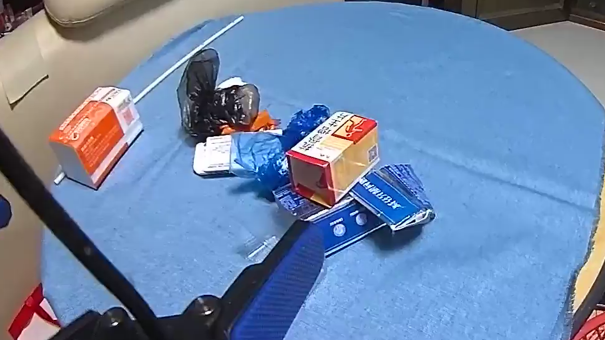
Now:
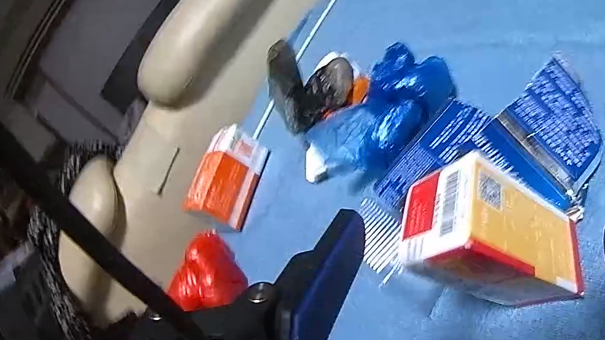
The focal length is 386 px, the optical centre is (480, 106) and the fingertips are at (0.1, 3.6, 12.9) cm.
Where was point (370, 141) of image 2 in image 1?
[273, 164]
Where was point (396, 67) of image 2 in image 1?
[316, 123]
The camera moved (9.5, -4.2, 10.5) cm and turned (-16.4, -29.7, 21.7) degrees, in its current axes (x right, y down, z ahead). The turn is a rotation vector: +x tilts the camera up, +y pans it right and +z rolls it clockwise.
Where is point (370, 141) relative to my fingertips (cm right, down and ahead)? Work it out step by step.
In image 1: (273, 164)
Lens distortion: too large to triangulate
Depth by eye ≈ 29.5 cm
Right of the camera ≈ -8.7 cm
Down from the camera ≈ 2.8 cm
From the fingertips = (right, down, depth) - fingertips = (-8.7, 2.8, 29.5) - (0.1, 3.6, 12.9) = (-8.8, -0.8, 16.6) cm
If I closed now, would that point be between the fingertips? no
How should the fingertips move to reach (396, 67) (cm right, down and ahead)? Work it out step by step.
In image 1: (316, 123)
Lens distortion: too large to triangulate
Depth by eye ≈ 30.6 cm
Right of the camera ≈ -6.8 cm
Down from the camera ≈ -3.2 cm
From the fingertips = (right, down, depth) - fingertips = (-6.8, -3.2, 30.6) - (0.1, 3.6, 12.9) = (-6.9, -6.8, 17.7) cm
If I closed now, would that point be between the fingertips? no
